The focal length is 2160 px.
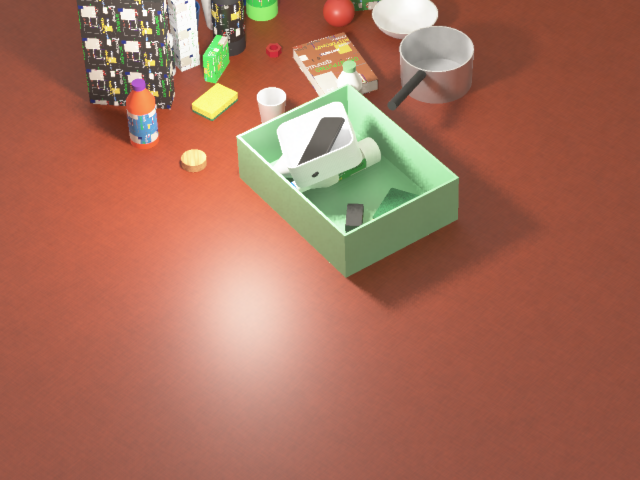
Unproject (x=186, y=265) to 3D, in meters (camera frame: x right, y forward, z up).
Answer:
(-0.283, 4.590, -0.054)

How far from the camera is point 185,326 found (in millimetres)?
4458

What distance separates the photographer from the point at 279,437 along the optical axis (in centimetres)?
422.9

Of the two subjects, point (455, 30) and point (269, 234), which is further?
point (455, 30)

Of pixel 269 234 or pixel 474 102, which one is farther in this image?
pixel 474 102

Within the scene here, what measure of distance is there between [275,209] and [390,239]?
287mm

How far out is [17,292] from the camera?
4.545 m

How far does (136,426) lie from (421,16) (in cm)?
142.2

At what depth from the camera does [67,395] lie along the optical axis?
4326 millimetres

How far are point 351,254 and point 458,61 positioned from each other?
74.4 cm

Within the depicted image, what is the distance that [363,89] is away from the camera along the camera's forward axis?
4.982 meters

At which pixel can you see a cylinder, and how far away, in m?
[193, 160], 4.805 m

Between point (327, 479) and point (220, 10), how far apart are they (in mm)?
1341

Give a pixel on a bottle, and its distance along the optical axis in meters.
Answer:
(142,116), 4.805 meters

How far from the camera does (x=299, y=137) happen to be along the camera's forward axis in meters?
4.764

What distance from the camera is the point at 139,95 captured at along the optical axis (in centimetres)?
478.4

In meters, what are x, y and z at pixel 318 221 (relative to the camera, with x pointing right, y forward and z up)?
(-0.003, 4.543, 0.039)

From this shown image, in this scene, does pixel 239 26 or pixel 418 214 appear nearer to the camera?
pixel 418 214

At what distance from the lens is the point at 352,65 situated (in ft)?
15.845
